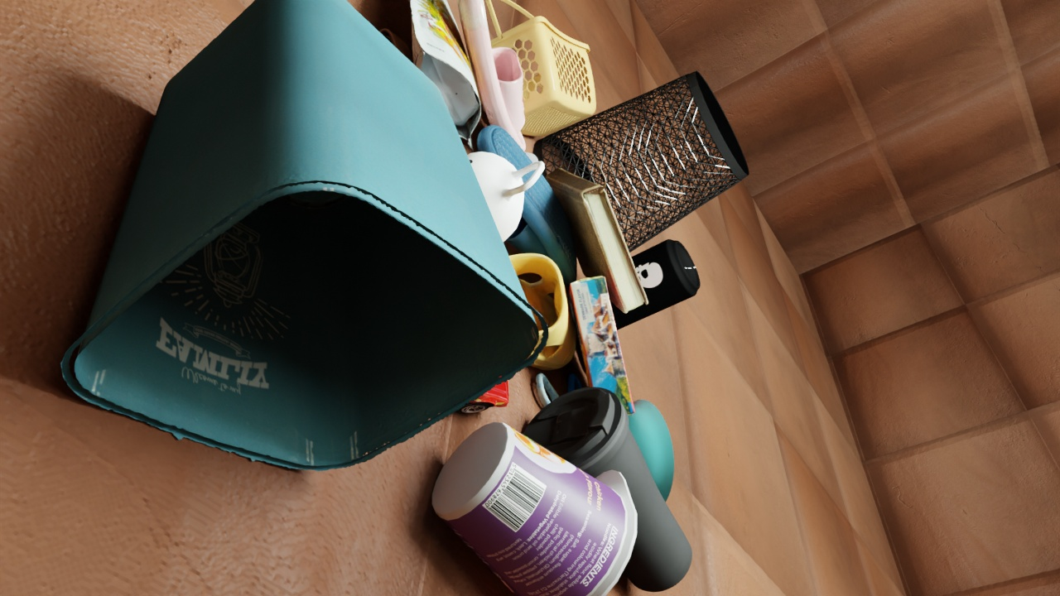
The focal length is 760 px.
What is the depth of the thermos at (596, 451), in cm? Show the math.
Edges: (558, 397), (683, 577)
Real size across the view ≈ 21.3 cm
Size in pixels = √((683 − 558)² + (577 − 397)²) = 219 px
Distance from the camera = focal length × real size / size in pixels = 760 × 21.3 / 219 = 73.9 cm
